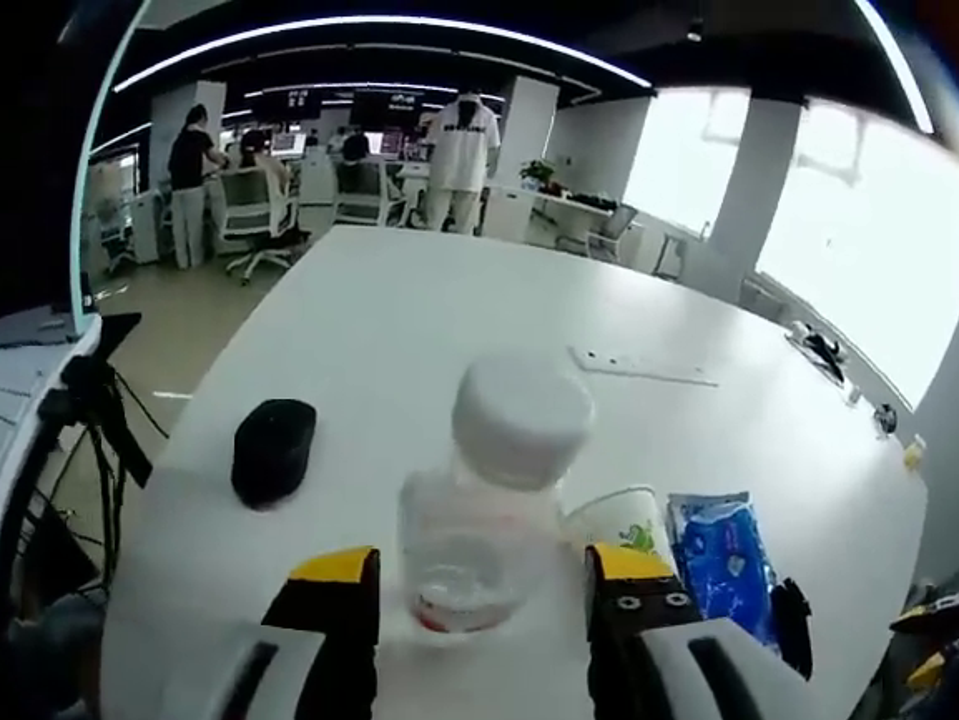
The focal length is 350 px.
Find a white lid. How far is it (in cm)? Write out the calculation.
Position in the image: (524, 414)
Opposite edges: (456, 404), (585, 436)
Size in pixels = √((585 − 456)² + (436 − 404)²) = 133 px
Real size ≈ 2.8 cm
Distance from the camera = focal length × real size / size in pixels = 350 × 2.8 / 133 = 7.4 cm
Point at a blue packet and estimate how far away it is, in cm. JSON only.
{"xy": [727, 572], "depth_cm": 20.3}
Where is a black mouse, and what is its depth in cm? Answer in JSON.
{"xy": [271, 439], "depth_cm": 21.9}
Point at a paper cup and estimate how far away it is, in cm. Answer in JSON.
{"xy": [627, 516], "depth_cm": 19.4}
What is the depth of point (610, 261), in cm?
290.6
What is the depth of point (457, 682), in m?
0.151
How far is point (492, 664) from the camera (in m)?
0.163
